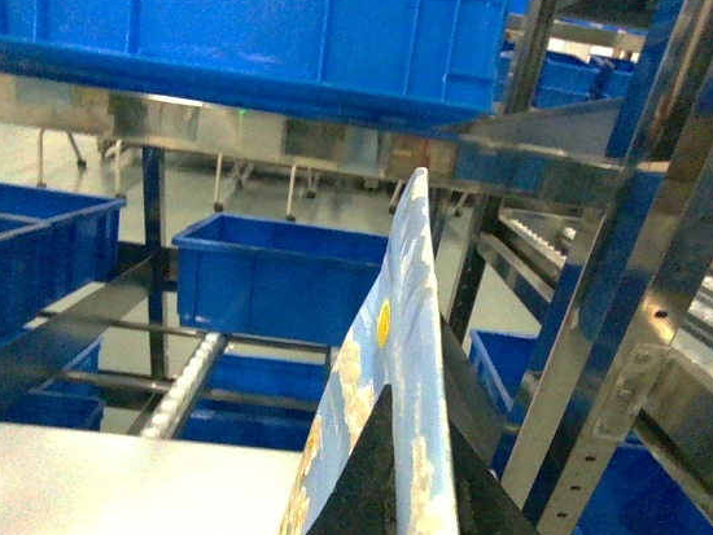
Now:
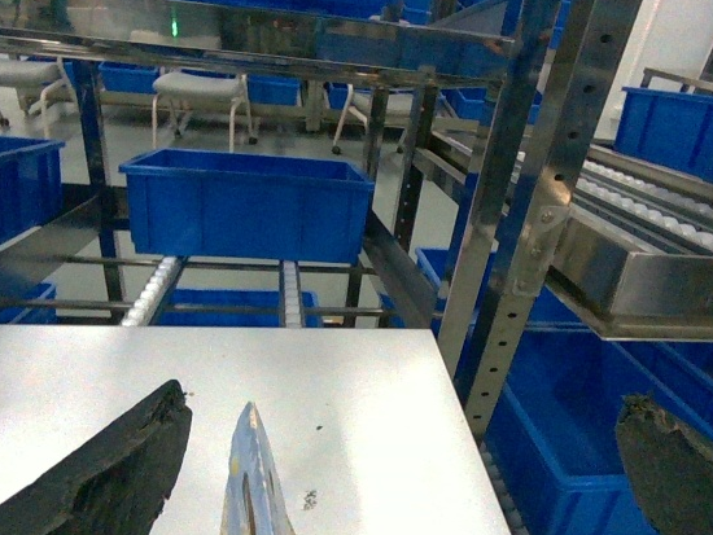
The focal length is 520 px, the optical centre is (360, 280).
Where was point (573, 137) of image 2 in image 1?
[683, 271]
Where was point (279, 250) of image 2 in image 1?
[327, 335]
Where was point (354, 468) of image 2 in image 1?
out of view
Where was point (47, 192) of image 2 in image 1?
[102, 251]
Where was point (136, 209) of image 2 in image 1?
[185, 282]
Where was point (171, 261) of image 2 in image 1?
[215, 338]
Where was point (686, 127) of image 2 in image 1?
out of view
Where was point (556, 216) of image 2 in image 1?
[654, 357]
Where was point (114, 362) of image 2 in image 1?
[133, 486]
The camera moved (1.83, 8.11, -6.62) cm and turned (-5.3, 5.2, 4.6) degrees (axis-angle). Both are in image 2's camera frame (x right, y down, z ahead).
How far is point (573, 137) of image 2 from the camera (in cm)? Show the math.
Match in image 1: (683, 271)
Lens distortion: small
With the camera's turn undone = (683, 271) rotated by (5.3, -5.2, -4.6) degrees = (620, 201)
Parallax in y = 201 − 137 = 64 px
Pixels from centre = 201 − 280 = -79 px
Depth = (focal length × move down − pixels from centre × move ahead) / parallax = (520 × 8.11 − (-79) × (-6.62)) / 64 = (4217.2 − 522.98) / 64 = 3694.22 / 64 = 57.7 cm
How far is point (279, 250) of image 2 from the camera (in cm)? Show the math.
Match in image 1: (327, 335)
Lens distortion: small
With the camera's turn undone = (327, 335) rotated by (5.3, -5.2, -4.6) degrees = (282, 291)
Parallax in y = 291 − 250 = 41 px
Pixels from centre = 291 − 280 = 11 px
Depth = (focal length × move down − pixels from centre × move ahead) / parallax = (520 × 8.11 − 11 × (-6.62)) / 41 = (4217.2 − (-72.82)) / 41 = 4290.02 / 41 = 104.6 cm
